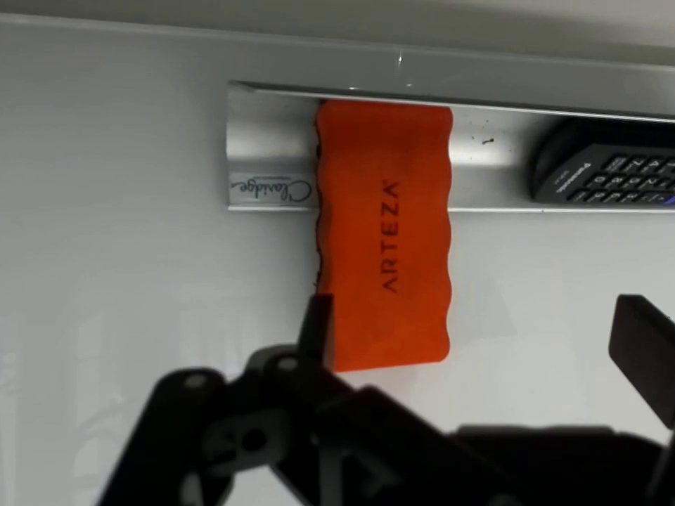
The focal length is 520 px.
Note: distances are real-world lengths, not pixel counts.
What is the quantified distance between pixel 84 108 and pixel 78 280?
76 mm

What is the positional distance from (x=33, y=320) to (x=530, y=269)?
0.241 metres

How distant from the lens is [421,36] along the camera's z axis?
0.298m

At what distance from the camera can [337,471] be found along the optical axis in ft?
0.324

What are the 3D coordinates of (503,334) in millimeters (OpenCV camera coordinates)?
(90, 44, 274)

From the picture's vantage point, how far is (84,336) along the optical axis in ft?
0.759

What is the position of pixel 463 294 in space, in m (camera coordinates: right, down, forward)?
(0.067, 0.022, 0.270)

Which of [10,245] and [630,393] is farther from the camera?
[630,393]

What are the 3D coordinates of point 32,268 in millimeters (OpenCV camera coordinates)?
(-128, 6, 228)

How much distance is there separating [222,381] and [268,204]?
0.439 ft

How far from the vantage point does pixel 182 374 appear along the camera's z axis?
0.360 ft

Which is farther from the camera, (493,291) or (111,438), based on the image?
(493,291)

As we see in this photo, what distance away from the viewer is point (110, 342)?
233 millimetres

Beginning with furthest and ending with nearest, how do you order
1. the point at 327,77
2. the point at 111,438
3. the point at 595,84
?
the point at 595,84, the point at 327,77, the point at 111,438

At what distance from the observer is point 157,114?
24.5 cm

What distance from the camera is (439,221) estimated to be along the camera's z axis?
0.212 metres

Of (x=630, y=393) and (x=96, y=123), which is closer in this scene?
(x=96, y=123)

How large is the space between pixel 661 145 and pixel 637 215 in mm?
84

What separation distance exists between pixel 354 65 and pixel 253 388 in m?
0.204

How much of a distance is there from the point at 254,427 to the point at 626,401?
0.880 ft

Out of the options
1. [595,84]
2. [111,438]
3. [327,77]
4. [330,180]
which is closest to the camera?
[330,180]

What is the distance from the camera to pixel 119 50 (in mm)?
246

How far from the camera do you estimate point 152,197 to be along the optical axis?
0.788 ft
